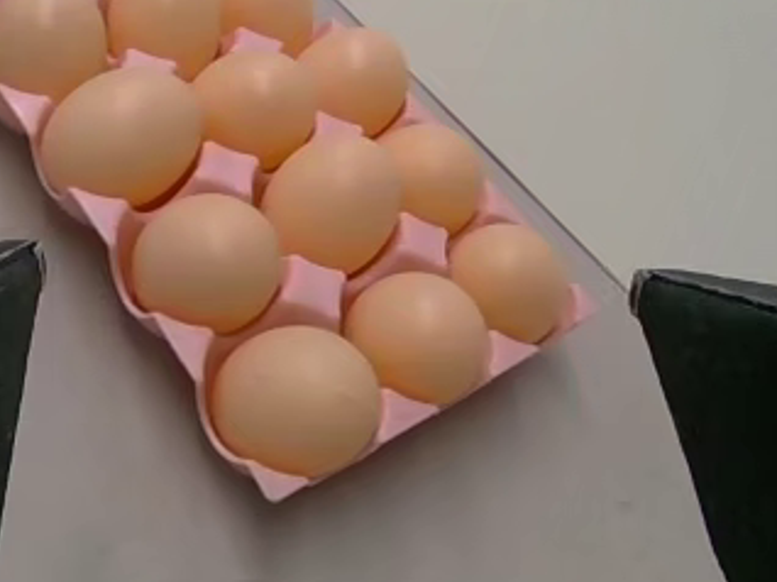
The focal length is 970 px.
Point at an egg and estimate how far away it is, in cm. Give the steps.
Pixel: (296, 397)
Edges: (218, 373), (378, 426)
Size in the image = √((378 − 218)² + (426 − 373)²) = 169 px
Real size ≈ 4.3 cm
Distance from the camera = focal length × real size ÷ size in the image = 970 × 4.3 ÷ 169 = 24.7 cm
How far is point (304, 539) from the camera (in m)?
0.256
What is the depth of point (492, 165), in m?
0.390
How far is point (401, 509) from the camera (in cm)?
27.1
